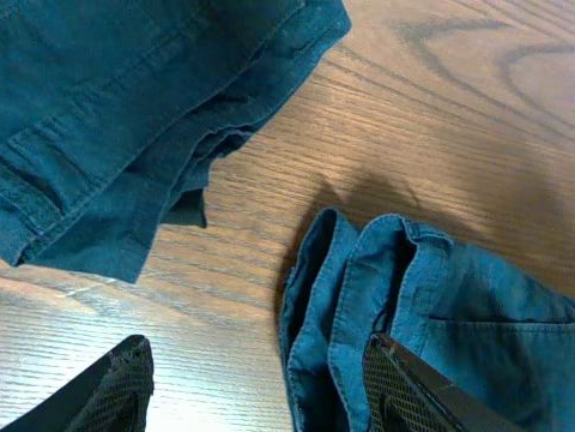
the point at (248, 108) distance from viewpoint - 225 millimetres
true distance the point at (411, 114) to the point at (242, 244) - 174 millimetres
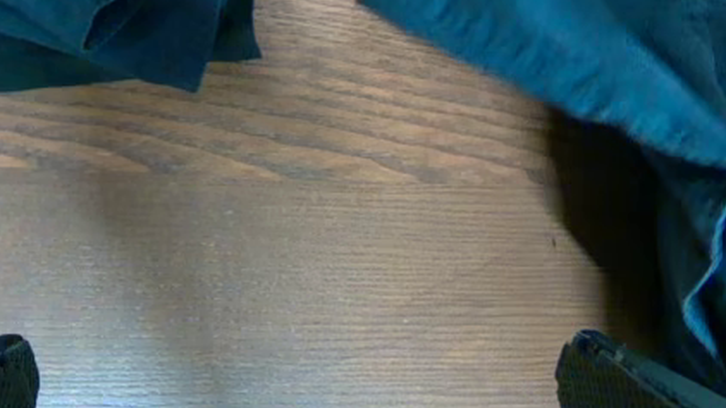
the point at (210, 102) distance from viewpoint - 318 millimetres
true distance the point at (23, 162) to the point at (511, 209) - 293 millimetres
